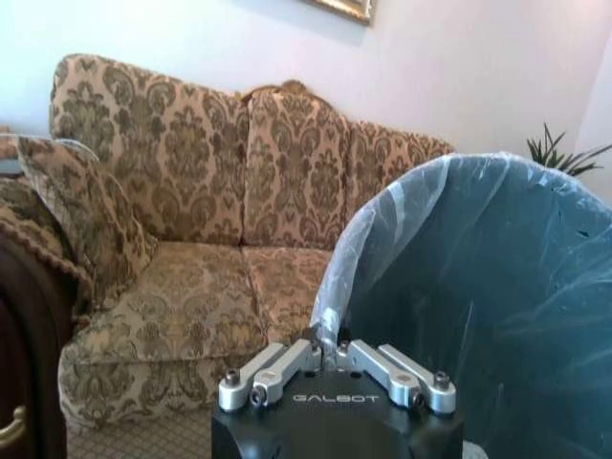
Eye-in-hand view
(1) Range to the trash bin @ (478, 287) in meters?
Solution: approx. 0.291 m
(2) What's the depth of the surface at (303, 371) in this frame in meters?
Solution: approx. 0.169 m
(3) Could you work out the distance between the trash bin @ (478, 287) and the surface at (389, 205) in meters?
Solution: approx. 0.121 m
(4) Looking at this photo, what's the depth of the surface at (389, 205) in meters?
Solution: approx. 0.244 m
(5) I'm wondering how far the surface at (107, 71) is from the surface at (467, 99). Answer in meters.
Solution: approx. 2.113 m
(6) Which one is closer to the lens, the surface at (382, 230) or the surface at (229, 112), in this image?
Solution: the surface at (382, 230)
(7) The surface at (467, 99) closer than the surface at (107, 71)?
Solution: no
